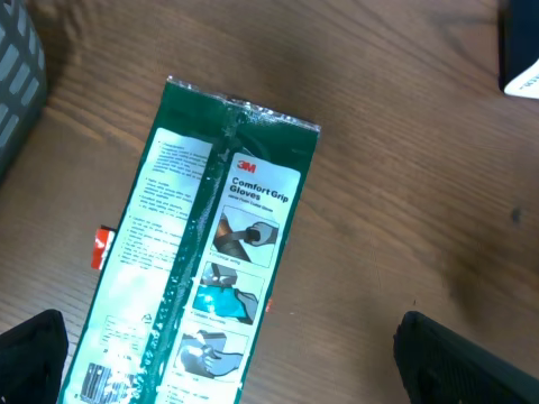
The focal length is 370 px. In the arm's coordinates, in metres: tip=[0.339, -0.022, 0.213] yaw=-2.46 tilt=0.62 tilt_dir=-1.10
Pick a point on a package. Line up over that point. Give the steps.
Package: at (166, 343)
Spot straight below the gripper: (190, 282)
Gap right in the picture ≈ -0.018 m
Gap up in the picture ≈ -0.047 m
Picture right, in the arm's axes = (cos(yaw), sin(yaw)) = (cos(-2.46), sin(-2.46)) = (-0.777, -0.630)
Picture up, in the arm's axes = (-sin(yaw), cos(yaw)) = (0.630, -0.777)
Move = gap right * picture right + gap up * picture up = -0.018 * (-0.777, -0.630) + (-0.047) * (0.630, -0.777) = (-0.016, 0.048) m
Target = tip + move = (0.339, -0.022) + (-0.016, 0.048) = (0.323, 0.026) m
Distance to move = sqrt((-0.016)^2 + 0.048^2) = 0.051 m
Lined up already (within 0.02 m)? 0.051 >= 0.02, so no
